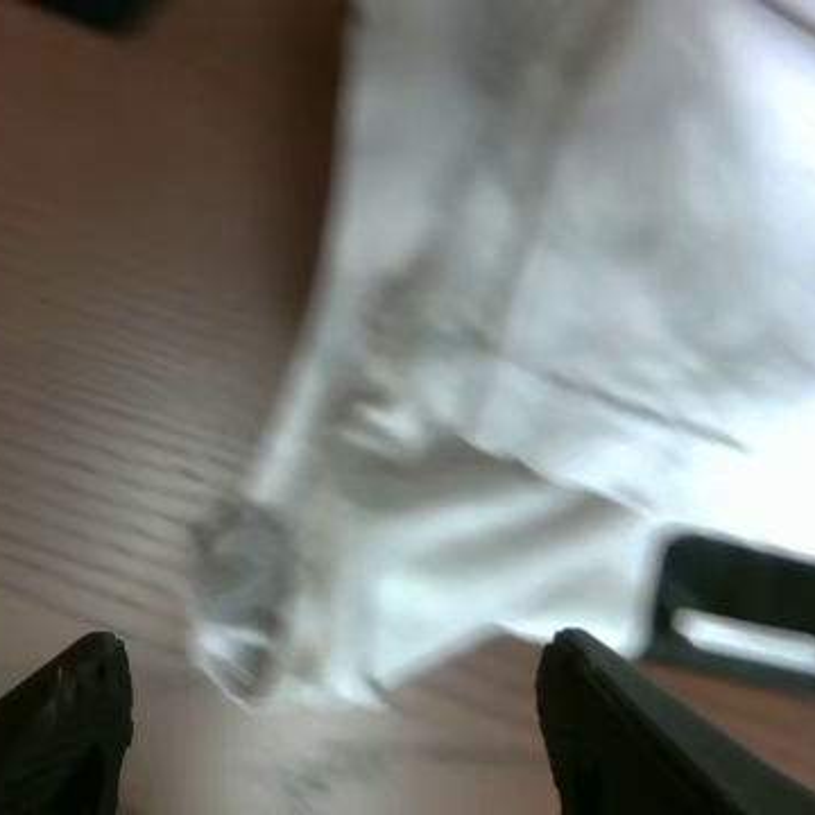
Q: Give the sideways, vertical and forward/back distances from the fingertips to the white cloth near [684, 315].
A: 8.8cm right, then 1.2cm up, then 10.6cm forward.
